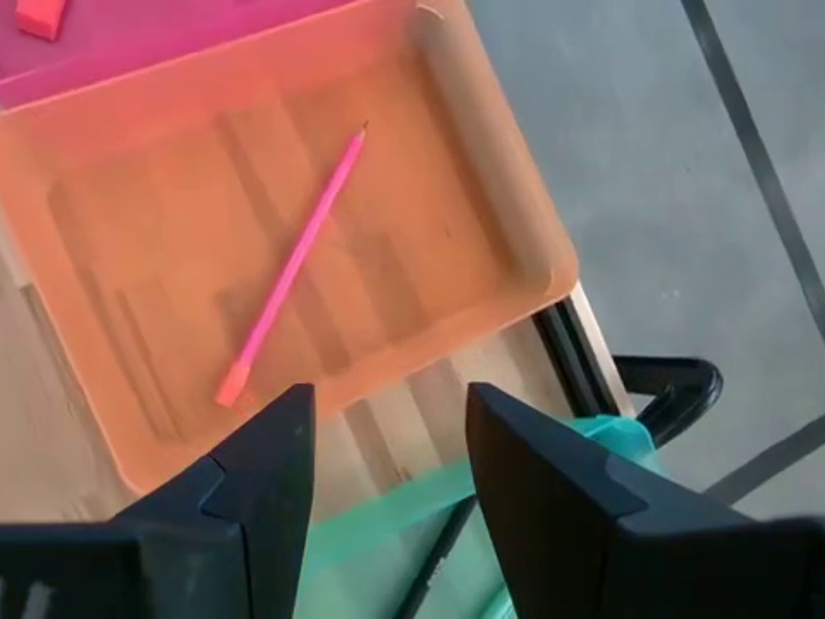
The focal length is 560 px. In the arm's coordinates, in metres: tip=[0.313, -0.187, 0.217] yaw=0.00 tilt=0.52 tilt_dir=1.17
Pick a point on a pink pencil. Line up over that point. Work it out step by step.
Pink pencil: pixel (234, 384)
Going straight down, the gripper lands at: (280, 386)
Gap right in the image ~ -0.026 m
Gap up in the image ~ 0.001 m
Image right, in the arm's axes = (cos(yaw), sin(yaw)) = (cos(0.00), sin(0.00)) = (1.000, 0.000)
Image up, in the arm's axes = (-sin(yaw), cos(yaw)) = (0.000, 1.000)
Move = gap right * image right + gap up * image up = -0.026 * (1.000, 0.000) + 0.001 * (0.000, 1.000) = (-0.026, 0.001) m
Goal = tip + move = (0.313, -0.187) + (-0.026, 0.001) = (0.287, -0.186) m
Length of the move = sqrt((-0.026)**2 + 0.001**2) = 0.026 m
Already lined up (within 0.02 m)? 0.026 >= 0.02, so no
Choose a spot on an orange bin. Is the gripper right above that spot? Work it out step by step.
Orange bin: pixel (157, 171)
Going straight down, the gripper lands at: (280, 386)
Gap right in the image ~ -0.074 m
Gap up in the image ~ 0.124 m
Image right, in the arm's axes = (cos(yaw), sin(yaw)) = (cos(0.00), sin(0.00)) = (1.000, 0.000)
Image up, in the arm's axes = (-sin(yaw), cos(yaw)) = (0.000, 1.000)
Move = gap right * image right + gap up * image up = -0.074 * (1.000, 0.000) + 0.124 * (0.000, 1.000) = (-0.074, 0.124) m
Goal = tip + move = (0.313, -0.187) + (-0.074, 0.124) = (0.239, -0.063) m
Length of the move = sqrt((-0.074)**2 + 0.124**2) = 0.144 m
Lined up (within 0.02 m)? 0.144 >= 0.02, so no
